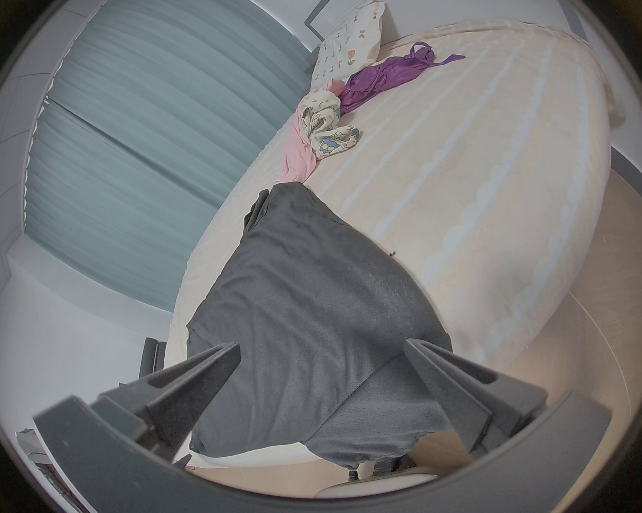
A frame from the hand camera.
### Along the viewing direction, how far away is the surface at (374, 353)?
137 mm

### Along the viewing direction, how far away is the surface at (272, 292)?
263 mm

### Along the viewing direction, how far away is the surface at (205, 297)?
500 mm

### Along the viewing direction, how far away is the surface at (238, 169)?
1404 mm

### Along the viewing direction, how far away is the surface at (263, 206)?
439 mm

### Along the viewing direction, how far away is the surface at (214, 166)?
1308 mm

